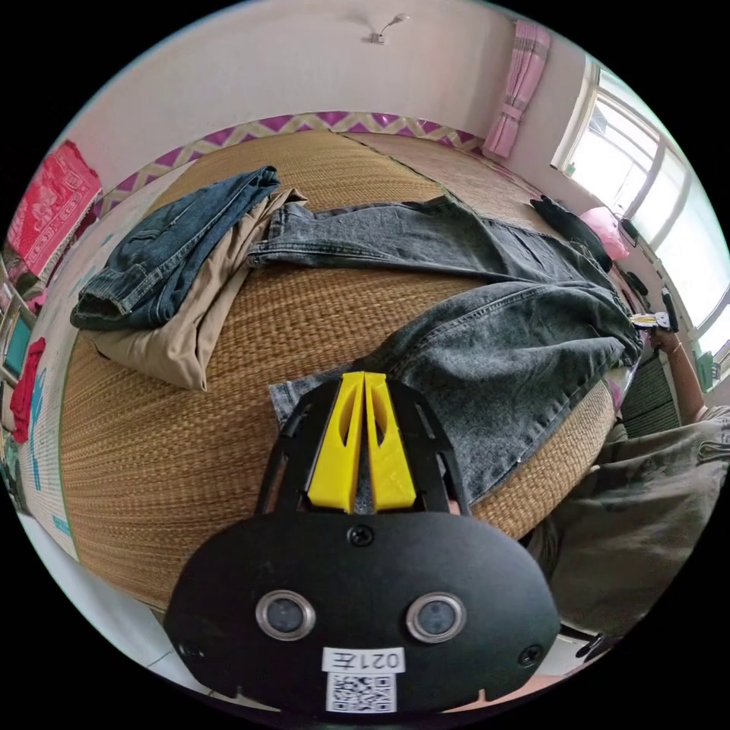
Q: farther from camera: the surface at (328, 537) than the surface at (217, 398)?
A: No.
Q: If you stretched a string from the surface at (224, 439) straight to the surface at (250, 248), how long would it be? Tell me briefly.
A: The distance is about 0.254 metres.
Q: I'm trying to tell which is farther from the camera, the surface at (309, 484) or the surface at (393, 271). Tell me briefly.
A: The surface at (393, 271) is further.
